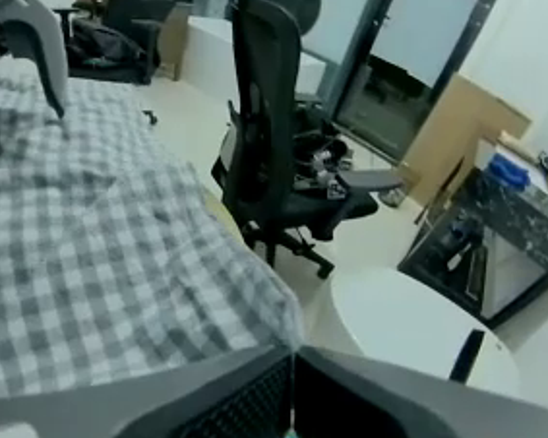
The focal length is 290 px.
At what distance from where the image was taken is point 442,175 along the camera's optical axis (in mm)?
1975

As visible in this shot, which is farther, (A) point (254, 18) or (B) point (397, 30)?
(B) point (397, 30)

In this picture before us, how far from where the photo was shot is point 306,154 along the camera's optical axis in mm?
997

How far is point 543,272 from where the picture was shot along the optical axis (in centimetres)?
79.5

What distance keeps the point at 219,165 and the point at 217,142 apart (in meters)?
1.12

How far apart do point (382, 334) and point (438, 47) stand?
230.7 cm

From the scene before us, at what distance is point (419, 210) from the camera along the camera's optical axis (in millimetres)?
2083

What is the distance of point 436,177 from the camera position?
2016 millimetres

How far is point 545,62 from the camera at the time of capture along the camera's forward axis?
4.127 ft

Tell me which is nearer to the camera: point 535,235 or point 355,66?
point 535,235

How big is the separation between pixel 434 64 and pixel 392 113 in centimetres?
57.3

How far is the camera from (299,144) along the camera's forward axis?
1000 mm

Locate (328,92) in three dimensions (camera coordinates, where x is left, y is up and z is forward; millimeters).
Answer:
(-521, 1242, 2673)

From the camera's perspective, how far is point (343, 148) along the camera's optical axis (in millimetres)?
1067

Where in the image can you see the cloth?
(43,243)

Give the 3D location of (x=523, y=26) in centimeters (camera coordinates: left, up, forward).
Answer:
(-157.8, 122.5, 125.8)

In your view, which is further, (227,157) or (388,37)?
(388,37)

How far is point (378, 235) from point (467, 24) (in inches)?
70.57
